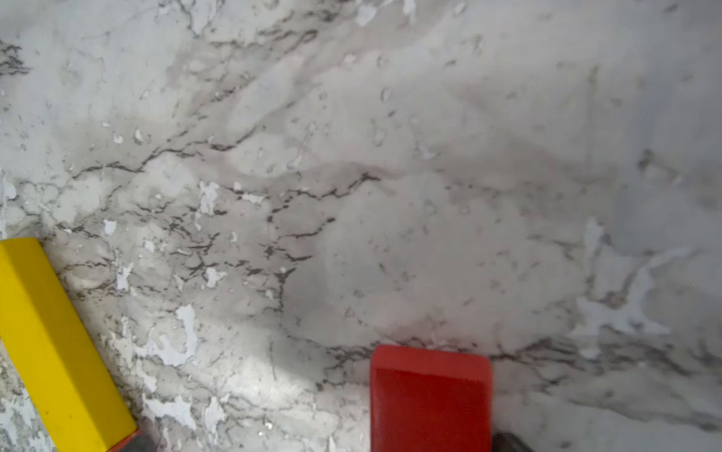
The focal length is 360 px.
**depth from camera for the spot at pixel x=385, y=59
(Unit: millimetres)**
102 millimetres

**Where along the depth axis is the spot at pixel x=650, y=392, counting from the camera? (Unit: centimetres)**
9.2 centimetres

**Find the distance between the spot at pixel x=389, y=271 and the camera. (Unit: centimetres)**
10.5 centimetres

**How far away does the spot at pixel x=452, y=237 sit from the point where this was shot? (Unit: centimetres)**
10.0 centimetres

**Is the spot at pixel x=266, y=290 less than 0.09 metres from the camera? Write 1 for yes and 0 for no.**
0

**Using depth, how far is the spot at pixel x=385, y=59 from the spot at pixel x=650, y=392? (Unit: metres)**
0.101 metres

